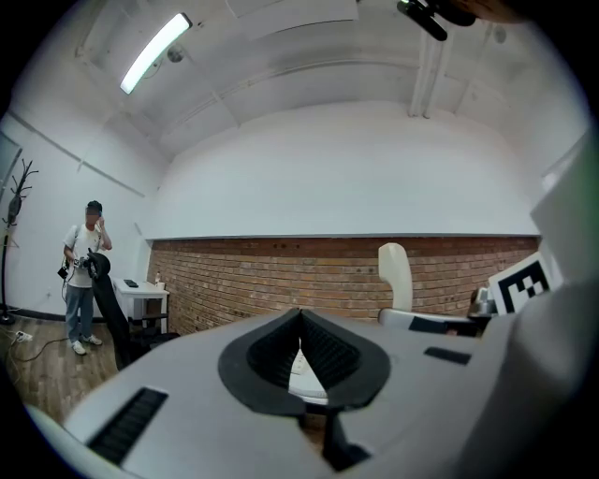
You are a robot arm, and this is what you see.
[request] How far into the scene is the handset at <395, 277>, counting from the camera? Use mm.
[reply] around 155 mm
[request] depth check: the spot at <290, 224> vs the spot at <184, 254>, which is farther
[reply] the spot at <184, 254>
[request] depth from camera for the spot at <322, 148>
Use mm.
[reply] around 1118 mm
[request] What distance is the spot at <197, 319> from the camera at? Use mm.
[reply] around 1163 mm
[request] Tell me the distance from the viewpoint to the spot at <348, 126>. Use mm.
[reply] around 1116 mm
[request] For this image, determine the depth of the spot at <410, 296>. Use mm.
[reply] around 145 mm
[request] The spot at <285, 293> — depth? Use mm.
[reply] around 1023 mm
[request] Distance of the handset at <395, 277> relative to the spot at <322, 148>? Use mm.
[reply] around 1293 mm
